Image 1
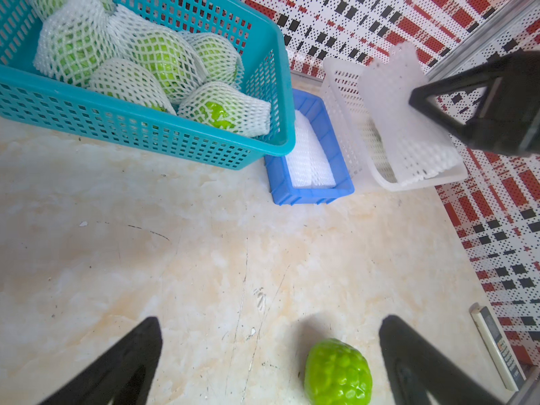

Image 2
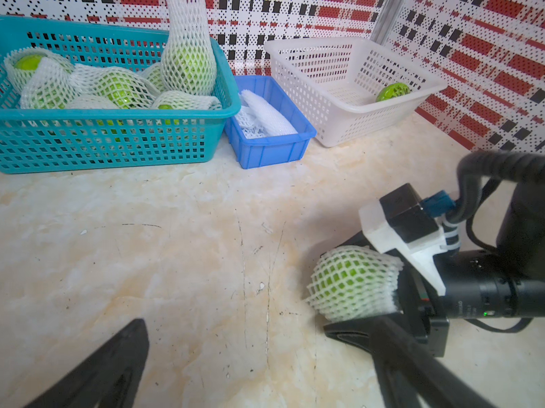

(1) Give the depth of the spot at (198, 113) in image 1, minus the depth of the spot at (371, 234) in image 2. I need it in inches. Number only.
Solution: 4.6
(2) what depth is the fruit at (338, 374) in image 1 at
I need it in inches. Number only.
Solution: 9.6
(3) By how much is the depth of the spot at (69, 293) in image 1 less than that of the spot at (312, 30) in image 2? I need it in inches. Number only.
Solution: 16.9
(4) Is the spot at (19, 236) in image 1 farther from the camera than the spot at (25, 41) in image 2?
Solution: Nope
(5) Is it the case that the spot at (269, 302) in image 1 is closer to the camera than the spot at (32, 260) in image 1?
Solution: Nope
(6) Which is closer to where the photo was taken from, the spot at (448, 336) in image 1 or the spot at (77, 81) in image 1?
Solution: spot at (77, 81) in image 1
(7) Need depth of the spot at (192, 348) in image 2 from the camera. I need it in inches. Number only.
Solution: 8.7
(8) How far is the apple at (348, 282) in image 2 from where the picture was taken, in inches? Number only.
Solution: 9.3
